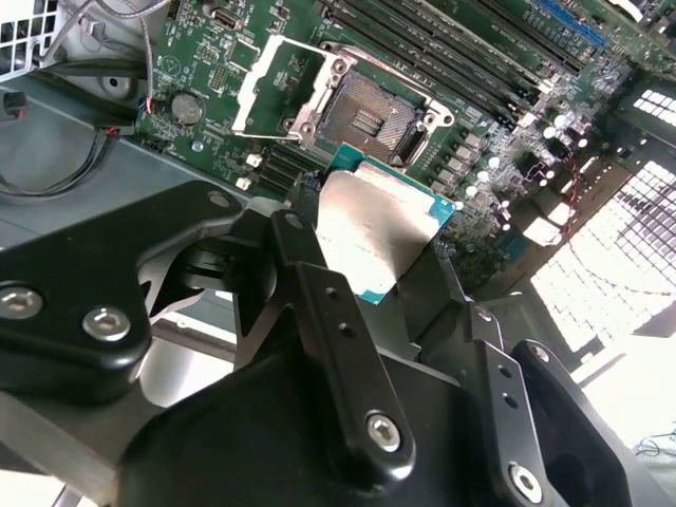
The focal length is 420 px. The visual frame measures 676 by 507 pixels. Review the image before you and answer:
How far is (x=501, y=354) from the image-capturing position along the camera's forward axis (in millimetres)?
101

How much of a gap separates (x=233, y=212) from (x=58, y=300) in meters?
0.05

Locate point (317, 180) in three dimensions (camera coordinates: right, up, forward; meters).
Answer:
(-0.007, 0.024, 0.142)

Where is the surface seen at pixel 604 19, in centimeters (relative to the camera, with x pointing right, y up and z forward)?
(13.3, 11.6, 20.6)

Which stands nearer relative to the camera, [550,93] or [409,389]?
[409,389]

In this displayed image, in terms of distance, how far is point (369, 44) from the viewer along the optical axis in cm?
26.1

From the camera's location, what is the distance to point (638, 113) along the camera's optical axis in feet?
0.87

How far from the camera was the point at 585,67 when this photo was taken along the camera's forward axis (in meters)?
0.27

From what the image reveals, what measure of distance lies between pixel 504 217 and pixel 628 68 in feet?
0.41

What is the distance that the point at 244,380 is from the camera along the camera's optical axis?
6.9 cm

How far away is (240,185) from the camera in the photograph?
0.982ft

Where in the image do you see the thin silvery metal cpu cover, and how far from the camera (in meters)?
(277,90), 0.280 meters

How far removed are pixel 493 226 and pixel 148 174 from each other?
262 mm

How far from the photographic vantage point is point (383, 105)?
28.2 cm

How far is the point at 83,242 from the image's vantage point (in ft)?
0.24

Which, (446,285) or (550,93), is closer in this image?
(446,285)

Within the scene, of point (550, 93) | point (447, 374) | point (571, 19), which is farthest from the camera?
point (550, 93)

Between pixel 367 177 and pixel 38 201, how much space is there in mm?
179
